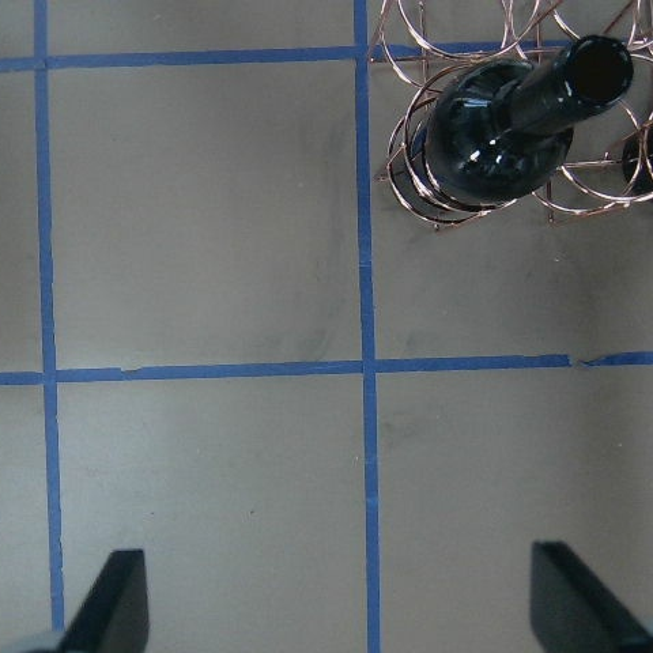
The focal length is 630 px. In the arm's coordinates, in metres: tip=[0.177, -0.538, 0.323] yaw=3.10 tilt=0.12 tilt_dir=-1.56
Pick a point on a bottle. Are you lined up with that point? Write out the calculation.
Bottle: pixel (494, 139)
Spot straight below the gripper: (308, 414)
Offset right in the image ≈ 0.086 m
Offset up in the image ≈ 0.150 m
Image right, in the arm's axes = (cos(yaw), sin(yaw)) = (cos(3.10), sin(3.10)) = (-0.999, 0.042)
Image up, in the arm's axes = (-sin(yaw), cos(yaw)) = (-0.042, -0.999)
Move = offset right × image right + offset up × image up = 0.086 × (-0.999, 0.042) + 0.150 × (-0.042, -0.999) = (-0.092, -0.146) m
Goal = tip + move = (0.177, -0.538) + (-0.092, -0.146) = (0.085, -0.684) m
Distance to move = √((-0.092)² + (-0.146)²) = 0.173 m
Lined up (within 0.02 m)? 0.173 ≥ 0.02, so no
